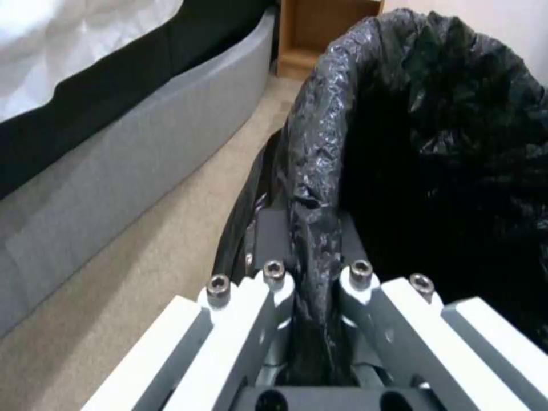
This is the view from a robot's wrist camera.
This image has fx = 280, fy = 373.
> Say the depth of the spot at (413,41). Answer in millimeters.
Around 151 millimeters
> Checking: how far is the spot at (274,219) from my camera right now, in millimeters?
Around 113 millimeters
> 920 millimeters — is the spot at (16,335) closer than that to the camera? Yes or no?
Yes
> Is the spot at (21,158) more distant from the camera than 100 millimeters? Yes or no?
Yes
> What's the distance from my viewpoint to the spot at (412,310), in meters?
Around 0.072 meters
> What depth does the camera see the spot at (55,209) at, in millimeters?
Around 425 millimeters
